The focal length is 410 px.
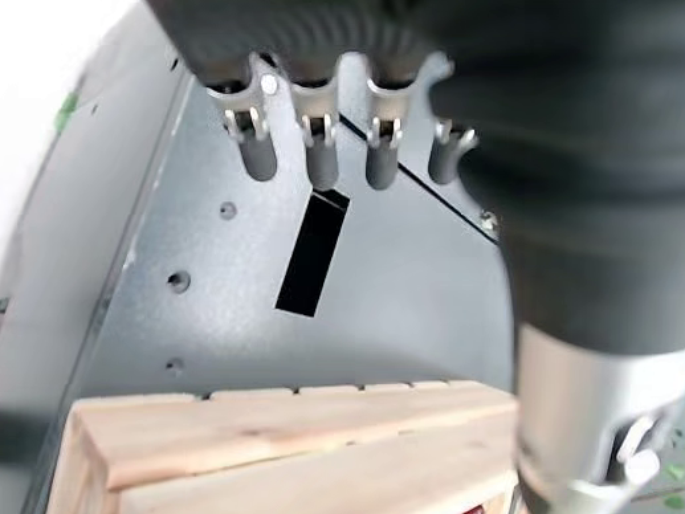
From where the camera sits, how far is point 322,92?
0.141 m

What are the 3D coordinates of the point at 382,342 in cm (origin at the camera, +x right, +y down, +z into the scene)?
(3.1, 6.8, 32.3)

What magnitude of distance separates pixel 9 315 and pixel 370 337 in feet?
1.019

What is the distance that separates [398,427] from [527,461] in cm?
16.6

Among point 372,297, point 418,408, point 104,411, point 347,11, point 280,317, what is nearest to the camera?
point 347,11

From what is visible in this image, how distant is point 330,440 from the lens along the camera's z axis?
193mm

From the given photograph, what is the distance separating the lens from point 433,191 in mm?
356

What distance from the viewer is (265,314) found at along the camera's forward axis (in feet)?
0.821

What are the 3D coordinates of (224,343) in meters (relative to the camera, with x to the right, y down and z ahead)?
(-0.066, 0.049, 0.233)

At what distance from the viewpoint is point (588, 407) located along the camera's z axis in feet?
0.206

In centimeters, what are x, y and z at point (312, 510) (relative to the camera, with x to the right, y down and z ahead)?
(-1.0, 8.6, 13.2)

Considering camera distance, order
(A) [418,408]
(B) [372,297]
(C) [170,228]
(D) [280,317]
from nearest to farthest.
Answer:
(C) [170,228]
(D) [280,317]
(A) [418,408]
(B) [372,297]

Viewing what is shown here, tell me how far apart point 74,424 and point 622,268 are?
204 millimetres

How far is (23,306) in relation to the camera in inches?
13.24

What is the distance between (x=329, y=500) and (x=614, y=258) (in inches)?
5.17

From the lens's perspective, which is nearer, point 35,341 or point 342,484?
point 342,484

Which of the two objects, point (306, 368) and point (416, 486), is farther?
point (306, 368)

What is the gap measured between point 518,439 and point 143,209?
0.191 m

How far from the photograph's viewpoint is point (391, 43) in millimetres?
75

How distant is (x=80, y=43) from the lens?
1.806ft

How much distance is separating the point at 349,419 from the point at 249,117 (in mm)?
166

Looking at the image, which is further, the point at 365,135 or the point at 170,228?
the point at 365,135

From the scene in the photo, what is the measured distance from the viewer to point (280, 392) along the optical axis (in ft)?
0.840
